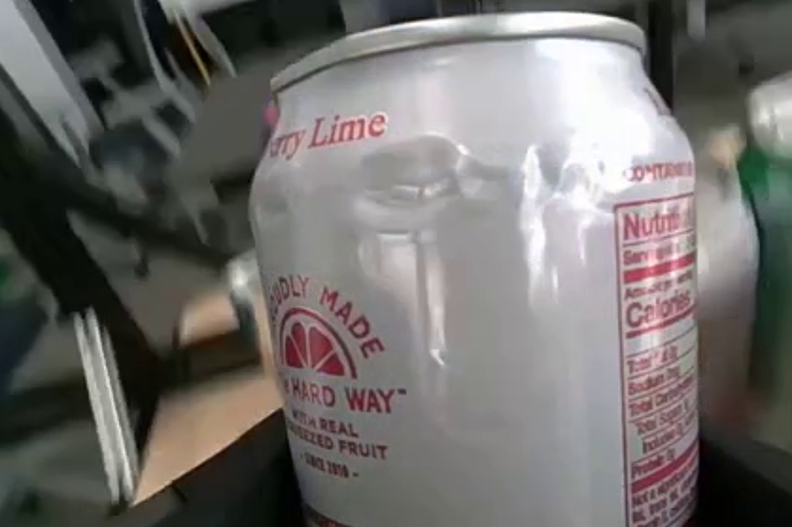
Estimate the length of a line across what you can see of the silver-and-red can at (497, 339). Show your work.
Physical span: about 5.6 cm
Edge pixels: (272, 342), (695, 338)
Span in the image = sqrt((695 - 272)^2 + (342 - 338)^2) = 423 px
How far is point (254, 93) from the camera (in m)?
1.140
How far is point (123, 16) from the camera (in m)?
2.437
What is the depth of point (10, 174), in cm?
45.4
